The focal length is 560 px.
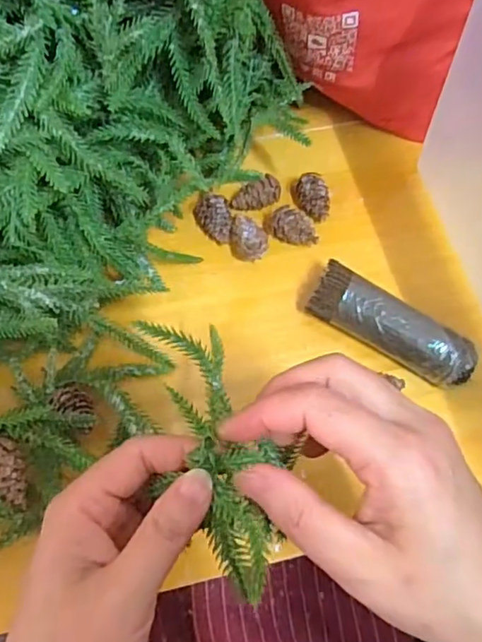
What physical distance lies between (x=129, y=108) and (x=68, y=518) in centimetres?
23.3

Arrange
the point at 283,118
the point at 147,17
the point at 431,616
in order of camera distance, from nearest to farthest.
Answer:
the point at 431,616 → the point at 147,17 → the point at 283,118

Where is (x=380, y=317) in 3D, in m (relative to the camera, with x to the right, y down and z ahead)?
(0.089, -0.002, 0.361)

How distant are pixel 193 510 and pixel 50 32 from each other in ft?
0.81

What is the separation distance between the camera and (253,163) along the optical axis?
0.43 m

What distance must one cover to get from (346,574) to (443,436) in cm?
6.0

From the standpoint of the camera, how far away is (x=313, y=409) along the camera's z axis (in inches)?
7.98

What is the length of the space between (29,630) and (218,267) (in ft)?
0.84

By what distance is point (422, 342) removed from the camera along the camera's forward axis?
1.171 feet

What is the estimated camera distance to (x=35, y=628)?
0.20 metres

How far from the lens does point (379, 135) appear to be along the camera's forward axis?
0.45 metres

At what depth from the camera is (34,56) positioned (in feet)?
0.93

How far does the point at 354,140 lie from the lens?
458 millimetres

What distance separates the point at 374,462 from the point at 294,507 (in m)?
0.03

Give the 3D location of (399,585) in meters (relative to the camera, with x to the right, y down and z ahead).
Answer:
(0.054, 0.090, 0.192)

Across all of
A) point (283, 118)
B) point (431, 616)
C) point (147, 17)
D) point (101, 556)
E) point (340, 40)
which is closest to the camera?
point (431, 616)

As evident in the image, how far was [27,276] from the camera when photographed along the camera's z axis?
315 mm

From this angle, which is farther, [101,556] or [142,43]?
[142,43]

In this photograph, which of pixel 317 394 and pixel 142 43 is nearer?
pixel 317 394

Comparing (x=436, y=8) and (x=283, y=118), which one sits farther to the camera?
(x=283, y=118)

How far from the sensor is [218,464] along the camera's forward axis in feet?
0.74

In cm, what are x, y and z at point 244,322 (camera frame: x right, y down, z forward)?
(0.2, 0.1, 39.1)

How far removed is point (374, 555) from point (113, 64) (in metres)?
0.27
